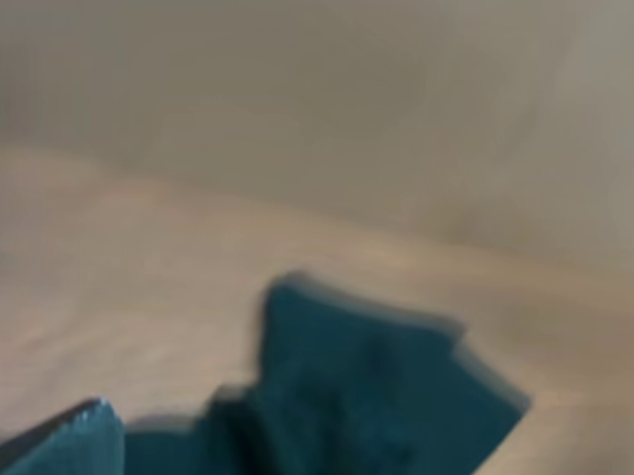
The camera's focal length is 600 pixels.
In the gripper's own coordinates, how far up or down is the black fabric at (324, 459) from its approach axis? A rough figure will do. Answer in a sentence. Looking through the wrist camera, the vertical separation between the gripper's forward line and the black fabric at (324, 459) is 185 mm down.
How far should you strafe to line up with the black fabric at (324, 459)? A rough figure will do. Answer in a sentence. The off-center distance of the black fabric at (324, 459) from the gripper centerline is 45 mm left.
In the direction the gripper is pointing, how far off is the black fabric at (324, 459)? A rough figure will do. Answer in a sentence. The approach depth from the fingertips to the black fabric at (324, 459) is about 163 mm.
